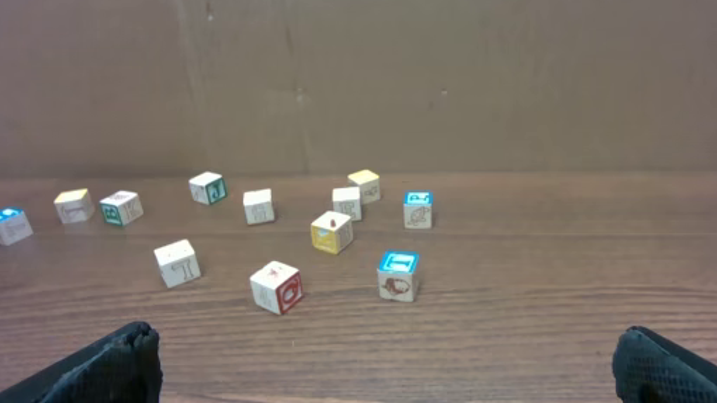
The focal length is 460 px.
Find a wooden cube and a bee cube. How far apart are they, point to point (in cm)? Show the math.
Wooden cube: pixel (276, 282), depth ~ 37.7 cm
Bee cube: pixel (397, 275), depth ~ 38.4 cm
Difference in the image plane ~ 10.0 cm
Depth difference = 38.4 - 37.7 = 0.7 cm
Total distance = sqrt(difference in the image plane**2 + depth difference**2) = sqrt(10.0**2 + 0.7**2) = 10.0 cm
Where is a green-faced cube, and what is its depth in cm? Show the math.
Position in the image: (207, 184)
Opposite edges: (193, 195), (224, 180)
Span in pixels = sqrt((224 - 193)**2 + (195 - 180)**2) = 34 px
Physical span ~ 4.3 cm
Depth = focal length * physical span / span in pixels = 460 * 4.3 / 34 = 58.2 cm
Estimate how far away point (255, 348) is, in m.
0.35
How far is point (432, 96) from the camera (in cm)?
59.7
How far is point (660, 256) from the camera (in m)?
0.43
